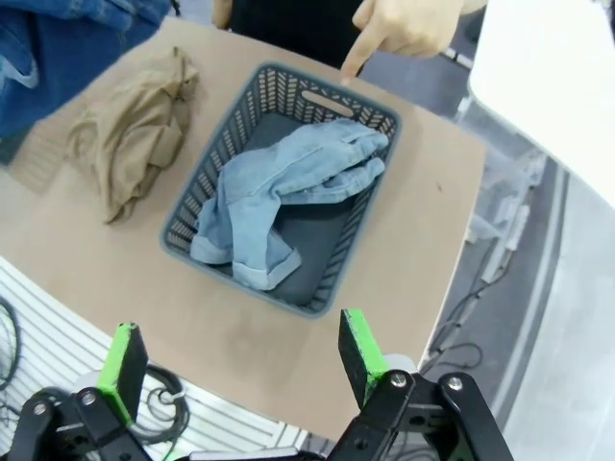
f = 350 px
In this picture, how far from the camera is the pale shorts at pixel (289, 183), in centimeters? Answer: approx. 39.9 cm
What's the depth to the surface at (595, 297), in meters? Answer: approx. 1.118 m
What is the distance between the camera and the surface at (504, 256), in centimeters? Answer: approx. 152.3 cm
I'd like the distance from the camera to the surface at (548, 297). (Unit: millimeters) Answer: approx. 1439 mm
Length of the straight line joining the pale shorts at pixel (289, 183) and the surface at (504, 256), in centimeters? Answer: approx. 150.8 cm
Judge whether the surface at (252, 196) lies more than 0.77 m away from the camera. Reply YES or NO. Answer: NO
